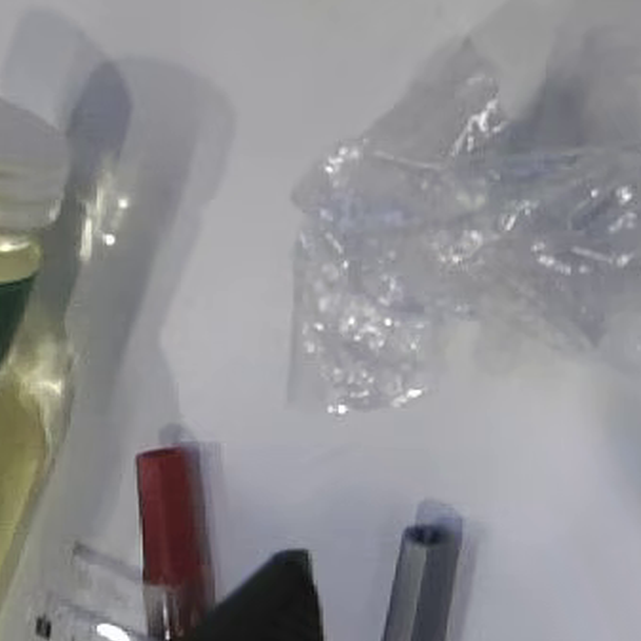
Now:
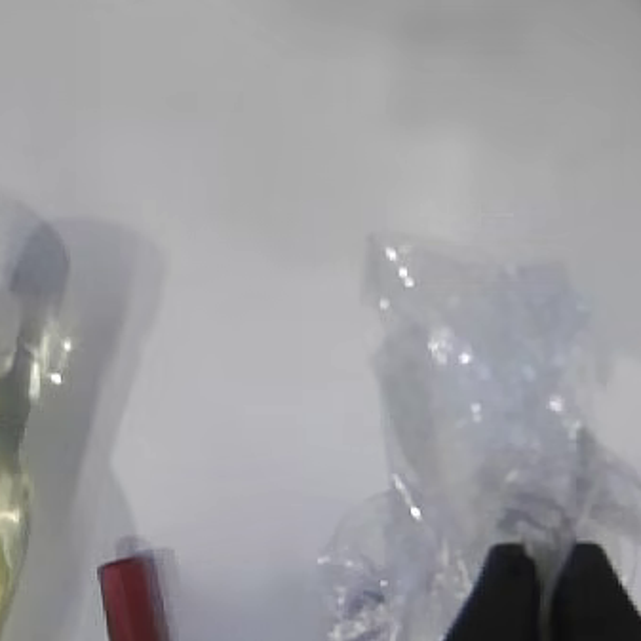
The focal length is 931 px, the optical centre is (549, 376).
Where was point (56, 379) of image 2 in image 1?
[109, 240]
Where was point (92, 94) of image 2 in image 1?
out of view
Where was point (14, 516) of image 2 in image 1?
[56, 386]
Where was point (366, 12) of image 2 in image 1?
out of view
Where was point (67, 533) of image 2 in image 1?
[110, 412]
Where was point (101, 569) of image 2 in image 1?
[140, 458]
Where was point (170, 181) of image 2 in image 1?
[247, 20]
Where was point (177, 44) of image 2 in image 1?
out of view
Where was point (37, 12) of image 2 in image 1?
out of view
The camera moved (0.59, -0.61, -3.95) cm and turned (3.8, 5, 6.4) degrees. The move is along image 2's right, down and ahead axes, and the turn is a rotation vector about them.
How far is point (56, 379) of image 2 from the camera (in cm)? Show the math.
Match in image 1: (109, 240)
Lens distortion: small
Without the rotation = (109, 240) rotated by (-3.8, -5, -6.4) degrees = (-2, 354)
Disparity in x = -2 - 56 = -58 px
Pixels from centre = -2 - 549 = -551 px
Depth = (focal length × move right - pixels from centre × move ahead) / disparity = (931 × 0.59 - (-551) × (-3.95)) / (-58) = (549.29 - 2176.45) / (-58) = -1627.16 / (-58) = 28.1 cm
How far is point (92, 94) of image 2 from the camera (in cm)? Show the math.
Match in image 1: out of view, so can't triangulate
Depth ≈ 26.0 cm
